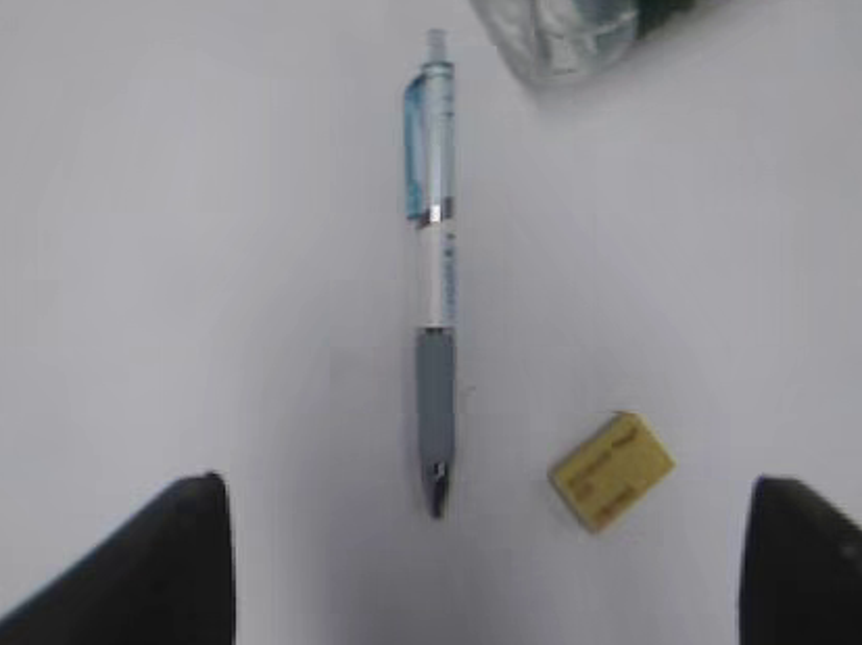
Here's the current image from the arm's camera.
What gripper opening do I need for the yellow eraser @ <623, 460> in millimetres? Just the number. 22
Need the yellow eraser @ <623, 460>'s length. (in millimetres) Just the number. 32
